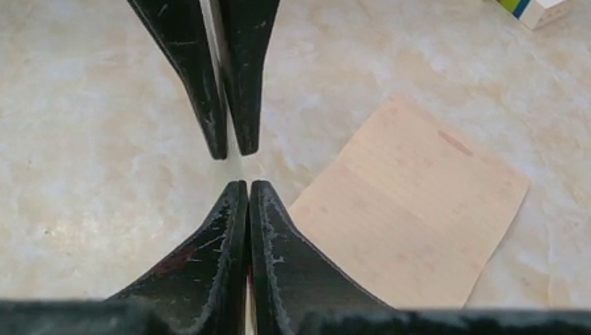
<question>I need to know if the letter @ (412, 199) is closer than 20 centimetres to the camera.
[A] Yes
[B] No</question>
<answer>[B]</answer>
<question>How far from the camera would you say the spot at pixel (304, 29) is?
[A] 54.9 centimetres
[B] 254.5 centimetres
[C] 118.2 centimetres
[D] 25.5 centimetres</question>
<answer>[A]</answer>
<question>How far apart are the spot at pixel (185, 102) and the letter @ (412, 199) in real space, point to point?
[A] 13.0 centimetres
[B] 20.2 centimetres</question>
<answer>[B]</answer>
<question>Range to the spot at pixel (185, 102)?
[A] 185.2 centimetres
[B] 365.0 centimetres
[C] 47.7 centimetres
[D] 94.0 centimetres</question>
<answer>[C]</answer>
